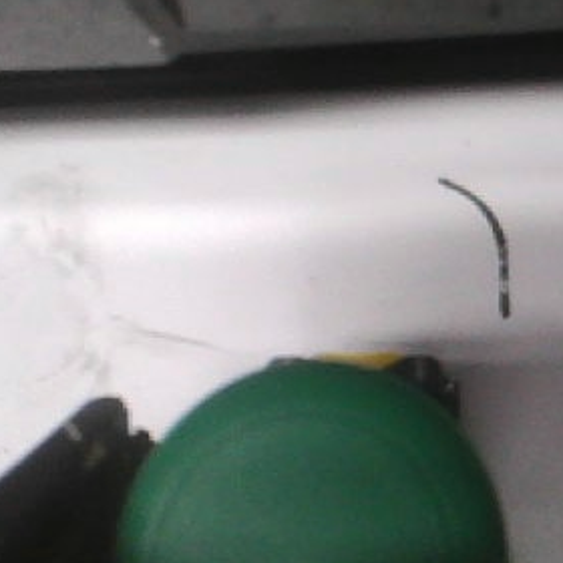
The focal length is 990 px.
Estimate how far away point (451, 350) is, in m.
0.17
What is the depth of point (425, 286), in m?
0.18
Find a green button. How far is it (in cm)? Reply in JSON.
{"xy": [314, 551], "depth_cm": 9.3}
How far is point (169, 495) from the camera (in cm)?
9.6
